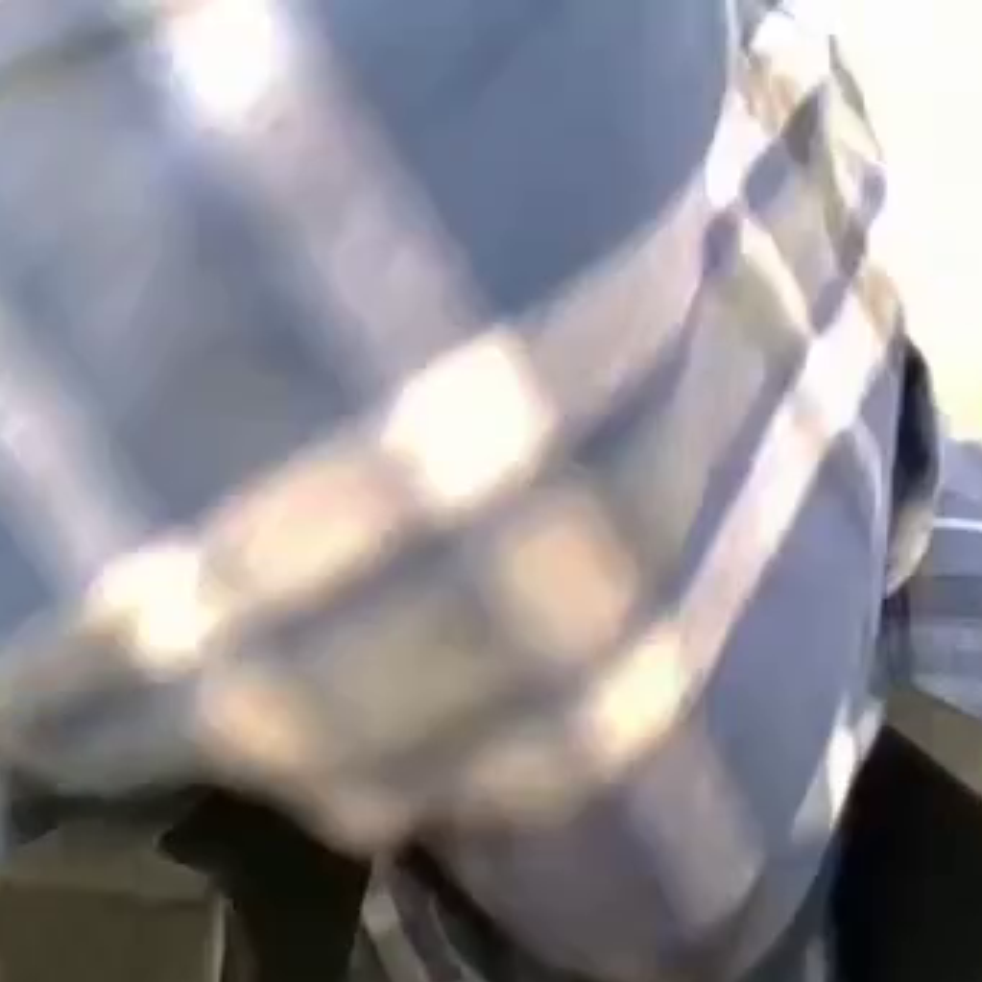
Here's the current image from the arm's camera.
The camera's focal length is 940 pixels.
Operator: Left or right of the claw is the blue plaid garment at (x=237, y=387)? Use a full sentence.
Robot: With respect to the fingers, the blue plaid garment at (x=237, y=387) is located on the left.
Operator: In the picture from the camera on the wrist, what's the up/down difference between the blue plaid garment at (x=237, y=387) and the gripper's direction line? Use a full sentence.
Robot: In end-effector coordinates, the vertical delta from the gripper's pointing axis to the blue plaid garment at (x=237, y=387) is 4.4 centimeters up.
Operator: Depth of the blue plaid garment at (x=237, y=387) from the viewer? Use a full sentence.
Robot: From the lens, the blue plaid garment at (x=237, y=387) is about 5.4 centimeters away.
